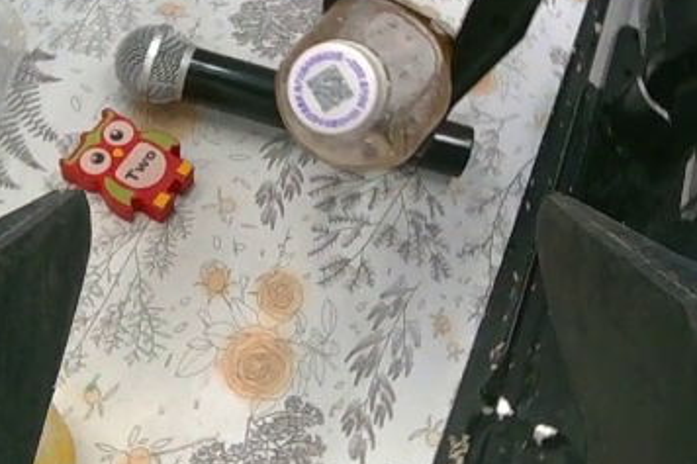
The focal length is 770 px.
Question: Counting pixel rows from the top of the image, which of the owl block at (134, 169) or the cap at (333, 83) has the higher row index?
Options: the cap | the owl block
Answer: the owl block

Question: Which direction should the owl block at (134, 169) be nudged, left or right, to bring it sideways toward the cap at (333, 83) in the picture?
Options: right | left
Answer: right

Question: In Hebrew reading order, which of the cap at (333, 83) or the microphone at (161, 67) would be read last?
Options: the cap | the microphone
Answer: the microphone

